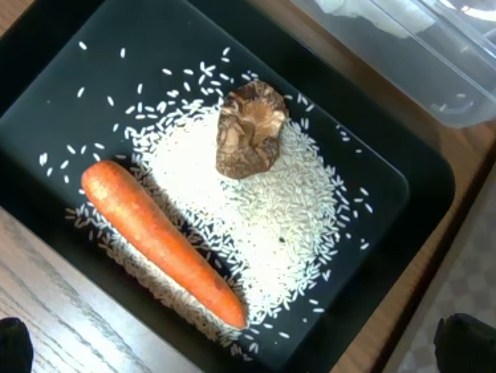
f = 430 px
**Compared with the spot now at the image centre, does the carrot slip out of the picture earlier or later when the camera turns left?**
later

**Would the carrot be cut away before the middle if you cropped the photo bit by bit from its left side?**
yes

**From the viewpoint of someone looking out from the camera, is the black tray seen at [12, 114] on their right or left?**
left

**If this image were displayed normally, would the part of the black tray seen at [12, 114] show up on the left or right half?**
left

